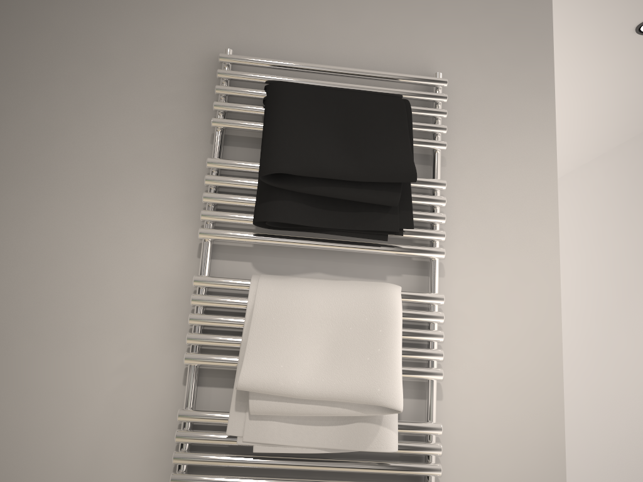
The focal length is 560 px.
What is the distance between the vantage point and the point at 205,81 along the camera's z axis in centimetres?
114

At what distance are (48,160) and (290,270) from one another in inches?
20.2

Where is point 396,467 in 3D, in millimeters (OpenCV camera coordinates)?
(132, 432, 982)

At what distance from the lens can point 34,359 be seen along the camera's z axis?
3.27ft

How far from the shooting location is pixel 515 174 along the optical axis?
1.17 meters

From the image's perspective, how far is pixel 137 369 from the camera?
3.32 ft

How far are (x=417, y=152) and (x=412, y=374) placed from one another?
450 millimetres

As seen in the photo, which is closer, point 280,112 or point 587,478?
point 280,112

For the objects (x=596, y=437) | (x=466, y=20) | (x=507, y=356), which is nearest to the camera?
(x=507, y=356)

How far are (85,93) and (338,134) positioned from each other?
519 millimetres

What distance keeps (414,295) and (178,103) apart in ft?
1.98

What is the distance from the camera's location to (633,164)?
117 inches

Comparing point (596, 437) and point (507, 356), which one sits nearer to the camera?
point (507, 356)

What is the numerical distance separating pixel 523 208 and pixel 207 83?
70 centimetres

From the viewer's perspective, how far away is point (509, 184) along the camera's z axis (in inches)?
46.0

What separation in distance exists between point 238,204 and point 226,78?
0.86 ft

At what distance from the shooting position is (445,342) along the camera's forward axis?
1.08 m

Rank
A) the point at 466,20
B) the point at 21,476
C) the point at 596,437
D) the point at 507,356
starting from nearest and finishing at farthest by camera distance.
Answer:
1. the point at 21,476
2. the point at 507,356
3. the point at 466,20
4. the point at 596,437

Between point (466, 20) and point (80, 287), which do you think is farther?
point (466, 20)

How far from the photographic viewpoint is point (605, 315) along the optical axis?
10.2ft

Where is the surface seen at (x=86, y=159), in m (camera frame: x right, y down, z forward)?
(-0.46, -0.12, 1.08)

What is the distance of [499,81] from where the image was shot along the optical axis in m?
1.22

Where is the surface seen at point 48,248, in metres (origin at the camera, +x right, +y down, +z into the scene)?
(-0.51, 0.05, 1.04)
